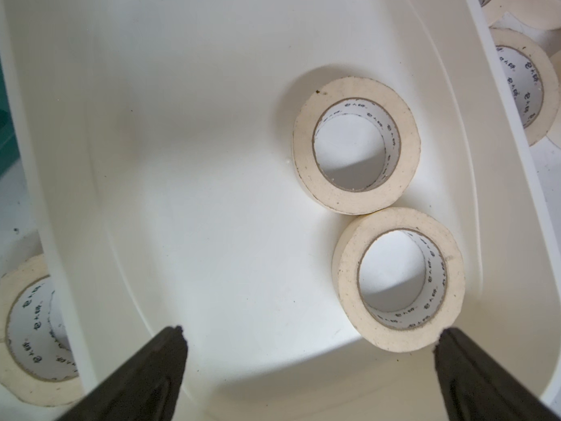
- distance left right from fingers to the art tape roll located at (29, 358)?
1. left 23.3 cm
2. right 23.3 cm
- 1
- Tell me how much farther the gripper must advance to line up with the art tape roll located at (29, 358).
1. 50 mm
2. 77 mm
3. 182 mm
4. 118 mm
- 2
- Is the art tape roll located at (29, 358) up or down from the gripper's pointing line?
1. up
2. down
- 2
